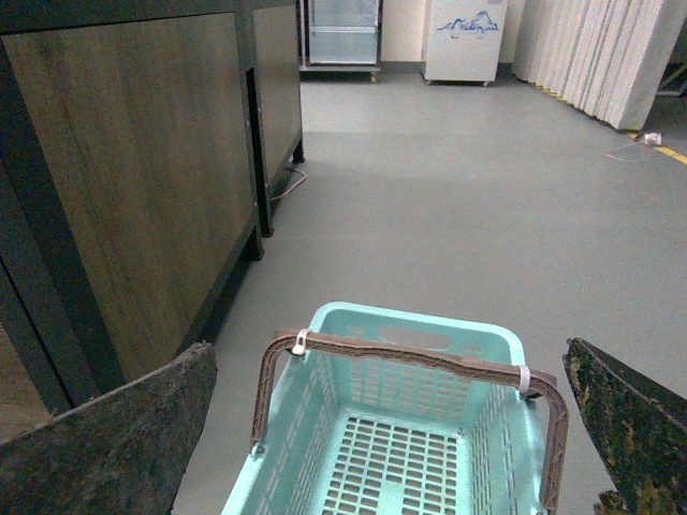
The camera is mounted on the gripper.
Identify the one closer to the camera: the dark wooden cabinet at pixel 139,182 or the spot at 66,323. Answer in a sentence.
Answer: Depth-wise, of the dark wooden cabinet at pixel 139,182 and the spot at 66,323, the nearer is the spot at 66,323.
